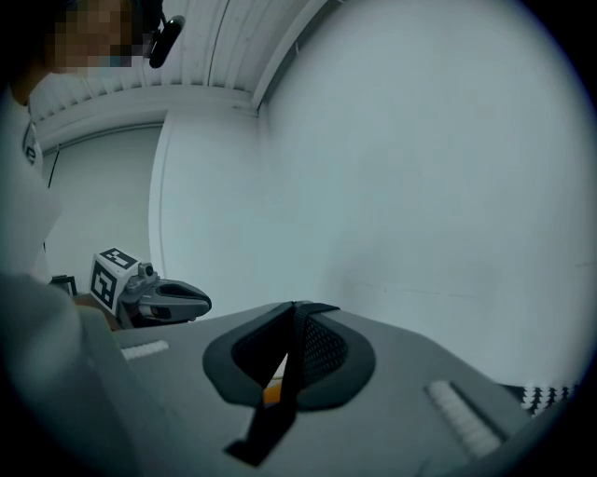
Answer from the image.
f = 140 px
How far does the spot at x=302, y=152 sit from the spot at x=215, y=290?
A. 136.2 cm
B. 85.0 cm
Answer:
A.
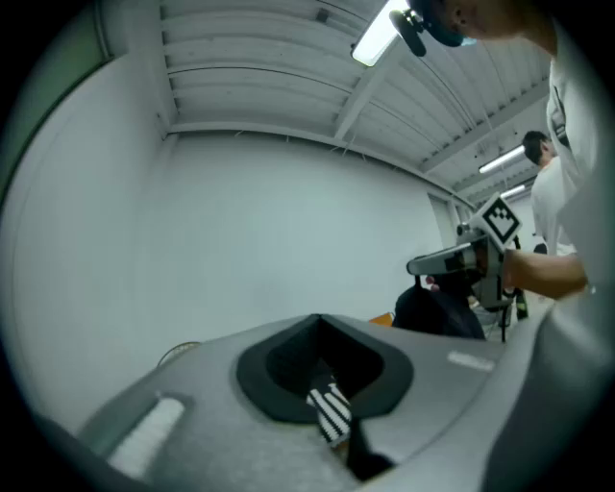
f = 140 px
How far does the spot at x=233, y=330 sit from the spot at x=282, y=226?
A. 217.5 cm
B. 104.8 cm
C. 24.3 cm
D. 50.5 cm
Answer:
B.
